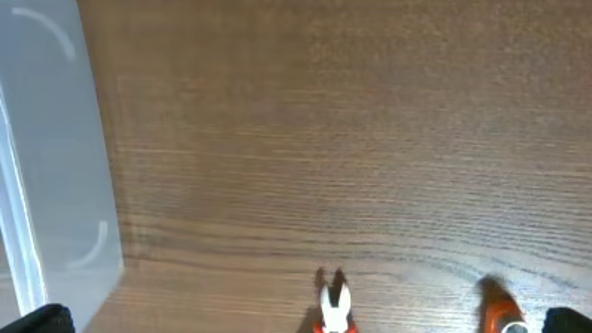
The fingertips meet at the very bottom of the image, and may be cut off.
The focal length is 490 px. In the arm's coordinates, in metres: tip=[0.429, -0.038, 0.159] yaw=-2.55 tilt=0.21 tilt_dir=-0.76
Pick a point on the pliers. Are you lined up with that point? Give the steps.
Pliers: at (334, 330)
Where the gripper would land: (319, 147)
Gap right in the picture ≈ 0.010 m
Gap up in the picture ≈ -0.105 m
Picture right, in the arm's axes = (cos(yaw), sin(yaw)) = (cos(-2.55), sin(-2.55)) = (-0.830, -0.558)
Picture up, in the arm's axes = (-sin(yaw), cos(yaw)) = (0.558, -0.830)
Move = gap right × picture right + gap up × picture up = 0.010 × (-0.830, -0.558) + (-0.105) × (0.558, -0.830) = (-0.067, 0.082) m
New position = tip + move = (0.429, -0.038) + (-0.067, 0.082) = (0.362, 0.044) m
Length of the move = √((-0.067)² + 0.082²) = 0.106 m
Lined up (within 0.02 m)? 0.106 ≥ 0.02, so no
